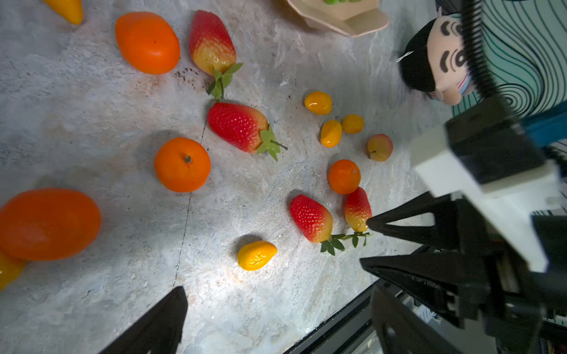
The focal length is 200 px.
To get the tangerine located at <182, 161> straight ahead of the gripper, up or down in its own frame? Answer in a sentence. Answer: In the gripper's frame, pointing straight at the tangerine located at <182, 161> requires the gripper to move up.
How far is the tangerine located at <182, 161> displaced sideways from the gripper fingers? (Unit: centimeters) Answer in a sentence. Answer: I'd say 7.4 centimetres left.
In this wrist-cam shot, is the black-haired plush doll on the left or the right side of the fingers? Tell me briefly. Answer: Right, judging by the image.
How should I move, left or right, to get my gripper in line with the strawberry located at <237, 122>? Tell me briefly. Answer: Left, I think.
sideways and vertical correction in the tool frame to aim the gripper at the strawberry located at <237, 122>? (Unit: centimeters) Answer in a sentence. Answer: It's 3.8 centimetres left and 5.1 centimetres up in the gripper's frame.
